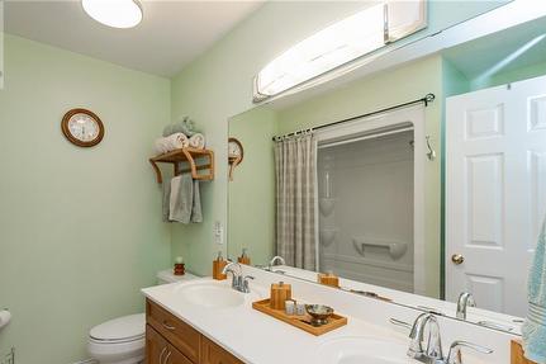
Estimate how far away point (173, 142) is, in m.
2.01
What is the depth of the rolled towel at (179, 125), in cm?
208.2
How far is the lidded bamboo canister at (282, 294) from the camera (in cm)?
127.1
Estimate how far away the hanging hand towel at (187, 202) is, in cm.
208.0
